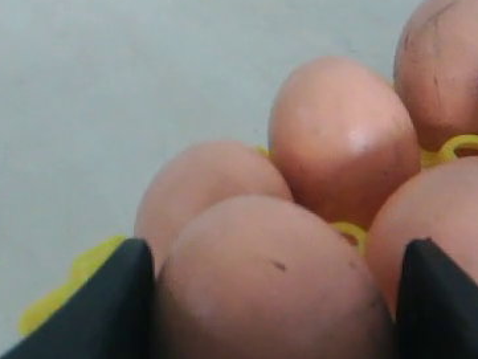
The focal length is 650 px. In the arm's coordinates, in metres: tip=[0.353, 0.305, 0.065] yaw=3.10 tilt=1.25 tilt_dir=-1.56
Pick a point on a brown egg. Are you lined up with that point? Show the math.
Brown egg: pixel (273, 331)
Going straight down, the gripper lands at: (279, 285)
Offset right in the picture ≈ 0.002 m
Offset up in the picture ≈ -0.020 m
Picture right, in the arm's axes = (cos(yaw), sin(yaw)) = (cos(3.10), sin(3.10)) = (-0.999, 0.042)
Picture up, in the arm's axes = (-sin(yaw), cos(yaw)) = (-0.042, -0.999)
Move = offset right * picture right + offset up * picture up = 0.002 * (-0.999, 0.042) + (-0.020) * (-0.042, -0.999) = (-0.001, 0.020) m
Goal = tip + move = (0.353, 0.305) + (-0.001, 0.020) = (0.352, 0.325) m
Length of the move = sqrt((-0.001)^2 + 0.020^2) = 0.02002 m
Lined up (within 0.02 m)? 0.02002 >= 0.02, so no
